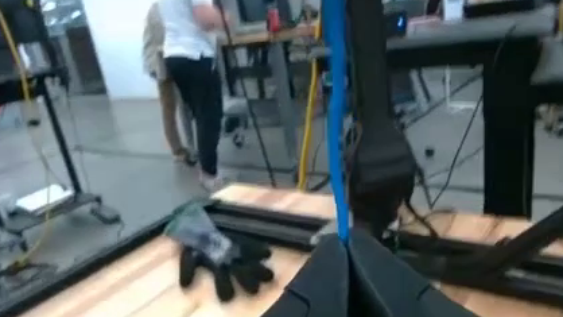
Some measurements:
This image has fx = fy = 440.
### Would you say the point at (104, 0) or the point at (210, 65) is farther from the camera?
The point at (104, 0)

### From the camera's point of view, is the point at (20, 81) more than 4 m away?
No

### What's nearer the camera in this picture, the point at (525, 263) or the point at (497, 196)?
The point at (525, 263)

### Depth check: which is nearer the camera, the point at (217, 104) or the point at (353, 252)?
The point at (353, 252)

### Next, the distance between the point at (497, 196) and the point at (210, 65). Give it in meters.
Approximately 2.20 m

